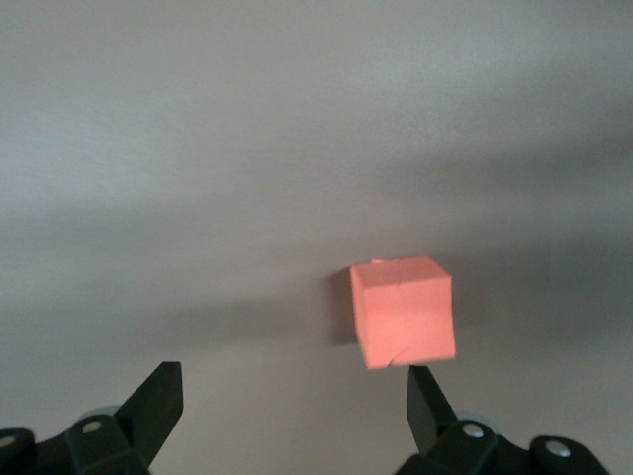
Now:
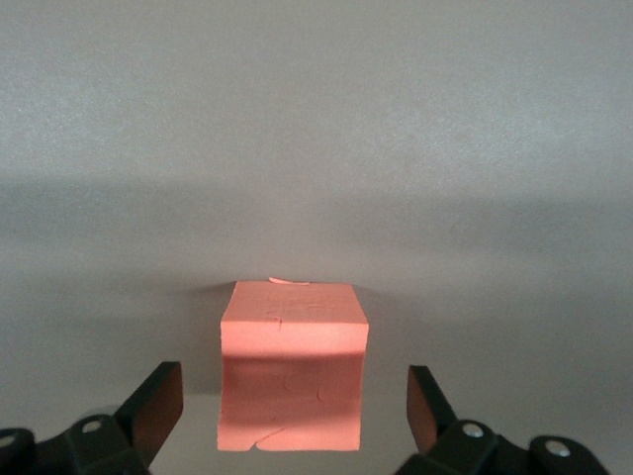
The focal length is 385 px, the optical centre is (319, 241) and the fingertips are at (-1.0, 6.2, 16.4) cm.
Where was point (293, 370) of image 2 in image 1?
[408, 312]
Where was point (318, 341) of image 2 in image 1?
[422, 292]
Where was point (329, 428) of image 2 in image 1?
[435, 345]
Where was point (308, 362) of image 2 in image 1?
[416, 306]
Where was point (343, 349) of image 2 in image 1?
[437, 295]
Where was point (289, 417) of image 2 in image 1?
[409, 341]
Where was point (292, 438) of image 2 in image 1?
[413, 355]
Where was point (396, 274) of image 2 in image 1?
[457, 243]
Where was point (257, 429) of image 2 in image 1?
[391, 352]
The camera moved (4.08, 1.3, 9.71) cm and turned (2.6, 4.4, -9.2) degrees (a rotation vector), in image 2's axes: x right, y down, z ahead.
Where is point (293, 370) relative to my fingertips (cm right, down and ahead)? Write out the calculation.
In image 1: (408, 312)
Lens distortion: small
With the camera's turn undone = (408, 312) rotated by (-2.6, -4.4, 9.2) degrees = (364, 340)
Parallax in x = 364 - 293 = 71 px
Pixels from centre = 364 - 319 = 45 px
Depth = (focal length × move right - pixels from centre × move ahead) / parallax = (385 × 4.08 - 45 × 9.71) / 71 = (1570.8 - 436.95) / 71 = 1133.85 / 71 = 16.0 cm
Right of the camera = (x - centre x) × depth / focal length = (293 - 319) × 16.0 / 385 = -1.1 cm
Down from the camera = (y - centre y) × depth / focal length = (370 - 241) × 16.0 / 385 = 5.4 cm
Offset = (right, down, depth) - fingertips = (-1.1, 5.4, 16.0) - (-1.0, 6.2, 16.4) = (-0.1, -0.8, -0.4) cm
Between the fingers? yes
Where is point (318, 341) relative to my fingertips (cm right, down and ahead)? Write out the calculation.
In image 1: (422, 292)
Lens distortion: small
With the camera's turn undone = (422, 292) rotated by (-2.6, -4.4, 9.2) degrees = (381, 322)
Parallax in x = 381 - 318 = 63 px
Pixels from centre = 381 - 319 = 62 px
Depth = (focal length × move right - pixels from centre × move ahead) / parallax = (385 × 4.08 - 62 × 9.71) / 63 = (1570.8 - 602.02) / 63 = 968.78 / 63 = 15.4 cm
Right of the camera = (x - centre x) × depth / focal length = (318 - 319) × 15.4 / 385 = 0.0 cm
Down from the camera = (y - centre y) × depth / focal length = (341 - 241) × 15.4 / 385 = 4.0 cm
Offset = (right, down, depth) - fingertips = (0.0, 4.0, 15.4) - (-1.0, 6.2, 16.4) = (1.0, -2.2, -1.0) cm
Between the fingers? no
